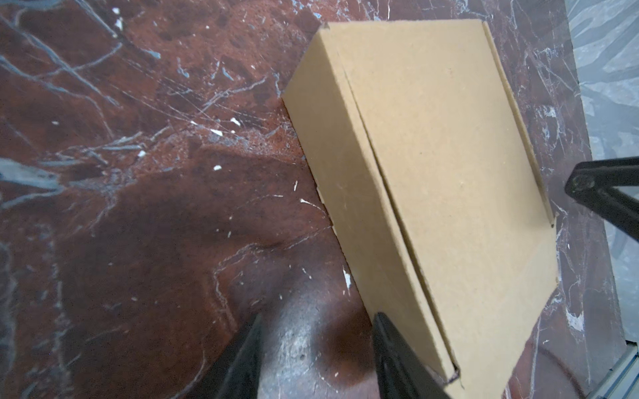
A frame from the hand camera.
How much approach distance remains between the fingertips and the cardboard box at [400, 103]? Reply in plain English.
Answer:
Still 2.1 inches.
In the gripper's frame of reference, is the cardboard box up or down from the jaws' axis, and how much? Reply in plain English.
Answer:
About 3.0 inches up.
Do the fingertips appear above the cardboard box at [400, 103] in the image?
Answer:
No.
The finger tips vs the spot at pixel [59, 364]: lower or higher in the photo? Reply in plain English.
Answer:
In the photo, the finger tips appear higher than the spot at pixel [59, 364].
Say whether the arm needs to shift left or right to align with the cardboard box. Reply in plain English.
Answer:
Right, no doubt.
